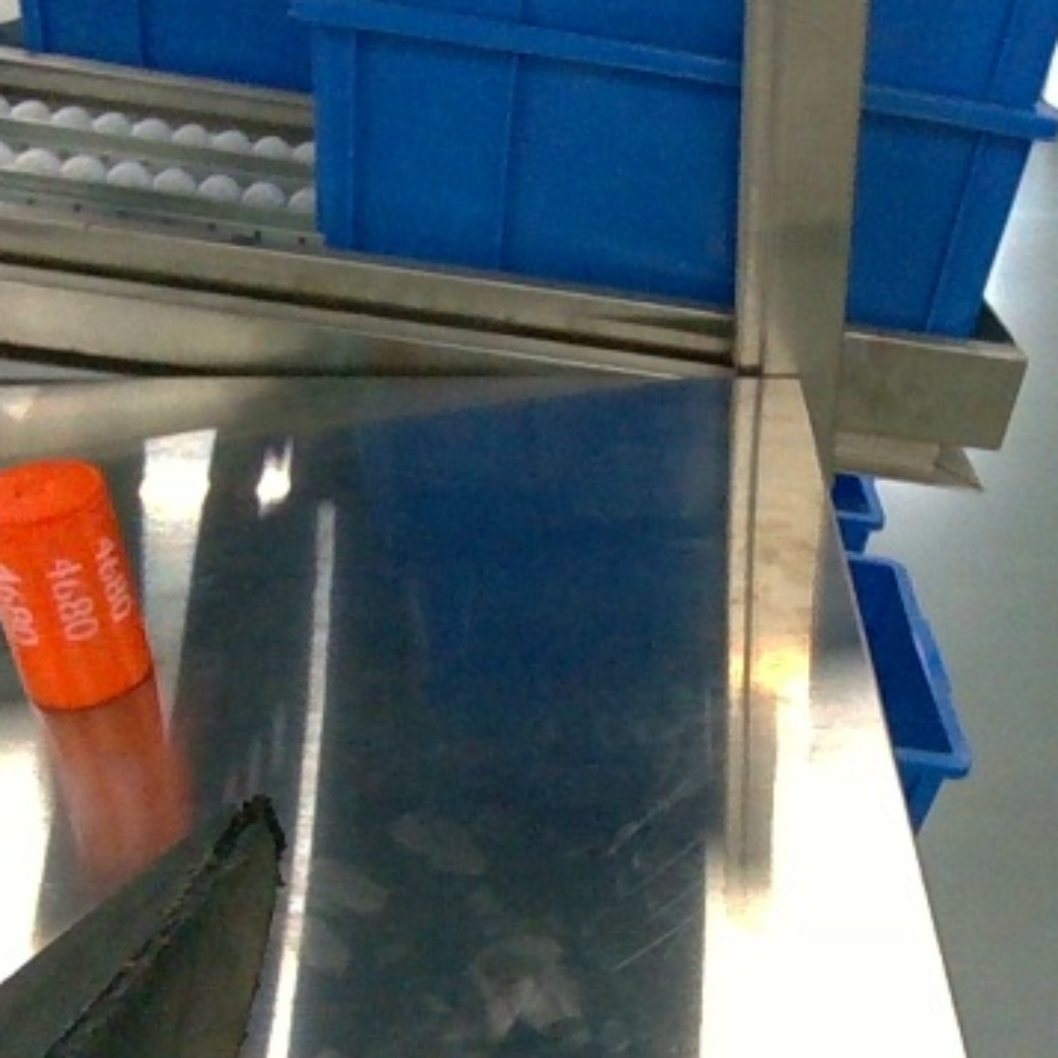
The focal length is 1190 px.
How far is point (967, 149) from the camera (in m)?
0.75
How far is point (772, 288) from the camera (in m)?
0.71
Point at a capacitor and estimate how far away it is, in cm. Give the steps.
Location: (60, 585)
Edge pixels: (24, 464), (104, 703)
Size in the image = √((104 − 24)² + (703 − 464)²) = 252 px
Physical size ≈ 9.4 cm
Depth = focal length × physical size / size in the image = 1190 × 9.4 / 252 = 44.4 cm
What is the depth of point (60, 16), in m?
1.16
